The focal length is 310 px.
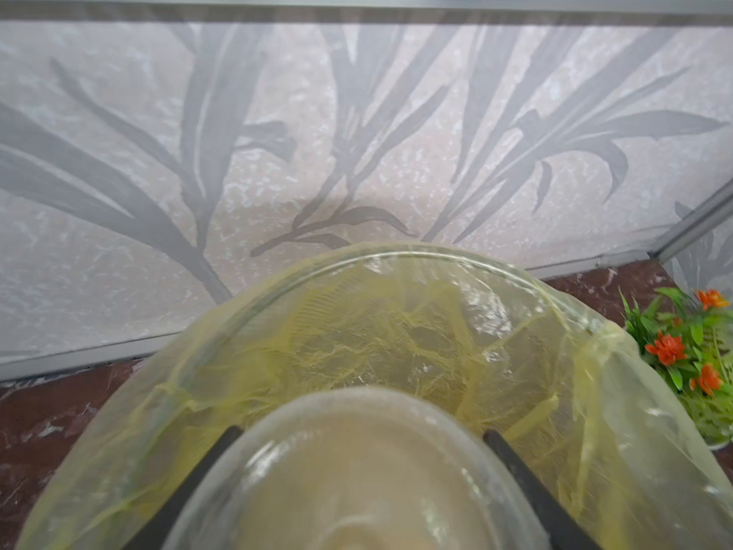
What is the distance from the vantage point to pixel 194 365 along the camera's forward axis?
5.74 inches

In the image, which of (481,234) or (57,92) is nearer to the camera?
(57,92)

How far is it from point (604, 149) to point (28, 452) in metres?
0.758

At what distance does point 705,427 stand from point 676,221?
1.350ft

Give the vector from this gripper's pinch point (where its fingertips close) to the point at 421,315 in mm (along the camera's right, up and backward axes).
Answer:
(38, 23, -127)

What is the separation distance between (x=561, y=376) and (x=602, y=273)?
48.3cm

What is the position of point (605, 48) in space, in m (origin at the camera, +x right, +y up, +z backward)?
(0.211, 0.187, -0.265)

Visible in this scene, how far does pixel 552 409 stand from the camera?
0.201 metres

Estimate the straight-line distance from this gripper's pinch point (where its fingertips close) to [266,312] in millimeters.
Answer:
98

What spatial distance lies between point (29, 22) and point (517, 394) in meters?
0.372

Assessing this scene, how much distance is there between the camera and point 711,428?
30.4cm

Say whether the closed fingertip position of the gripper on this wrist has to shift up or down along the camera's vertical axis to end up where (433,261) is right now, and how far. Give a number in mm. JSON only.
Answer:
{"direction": "up", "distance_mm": 58}

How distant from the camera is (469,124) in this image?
29.8 centimetres

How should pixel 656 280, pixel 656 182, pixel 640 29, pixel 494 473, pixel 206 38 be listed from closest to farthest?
pixel 494 473 < pixel 206 38 < pixel 640 29 < pixel 656 182 < pixel 656 280

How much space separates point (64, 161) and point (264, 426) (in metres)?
0.276

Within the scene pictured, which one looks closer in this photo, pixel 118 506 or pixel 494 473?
pixel 494 473

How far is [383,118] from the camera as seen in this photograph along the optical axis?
0.273 metres

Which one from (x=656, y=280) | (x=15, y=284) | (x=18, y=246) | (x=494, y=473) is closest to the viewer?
(x=494, y=473)

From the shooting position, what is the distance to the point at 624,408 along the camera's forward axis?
0.151m

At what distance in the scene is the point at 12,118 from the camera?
8.33 inches

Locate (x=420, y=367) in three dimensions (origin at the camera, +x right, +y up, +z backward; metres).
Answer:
(0.053, -0.084, -0.299)

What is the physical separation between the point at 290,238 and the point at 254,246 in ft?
0.140

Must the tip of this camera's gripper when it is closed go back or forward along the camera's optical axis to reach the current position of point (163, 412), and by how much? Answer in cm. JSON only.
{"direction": "forward", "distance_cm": 3.8}

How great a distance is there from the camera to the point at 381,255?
189mm

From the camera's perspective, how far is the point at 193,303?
424 millimetres

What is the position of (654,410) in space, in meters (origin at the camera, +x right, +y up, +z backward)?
(0.136, -0.060, -0.142)
